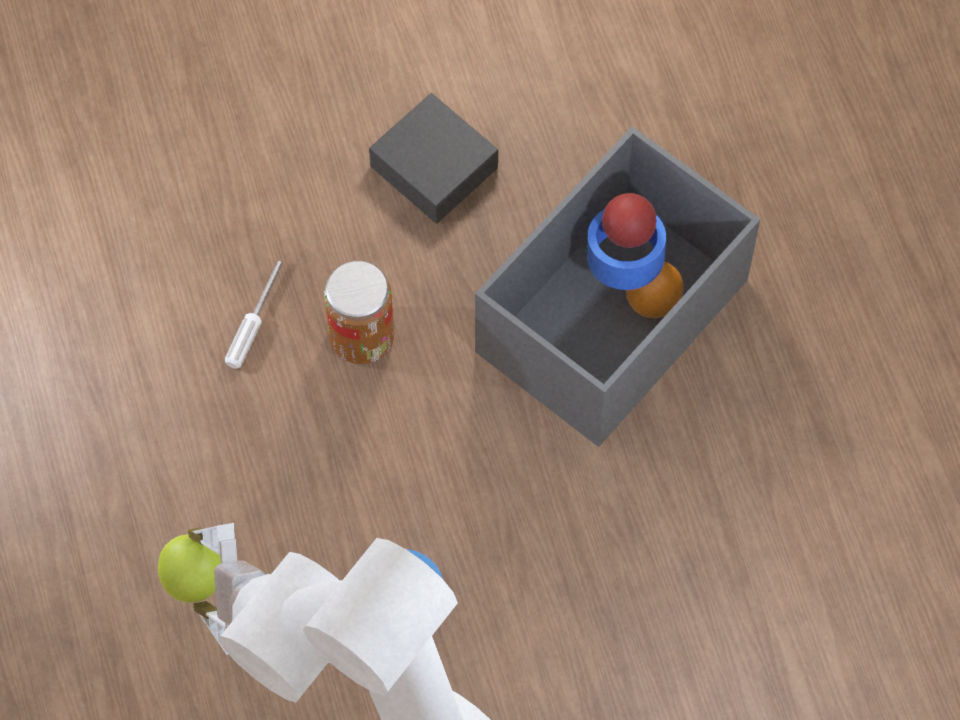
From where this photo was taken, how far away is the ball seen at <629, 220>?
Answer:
3.21 m
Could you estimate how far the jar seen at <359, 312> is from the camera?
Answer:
3.19 m
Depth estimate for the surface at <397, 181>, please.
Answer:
3.39 m
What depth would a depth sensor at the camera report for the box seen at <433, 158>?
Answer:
3.38 m
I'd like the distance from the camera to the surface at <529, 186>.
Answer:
3.42 m
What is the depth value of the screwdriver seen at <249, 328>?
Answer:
3.31 m
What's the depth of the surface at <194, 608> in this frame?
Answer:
3.05 m
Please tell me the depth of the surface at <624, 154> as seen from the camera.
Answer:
3.28 m
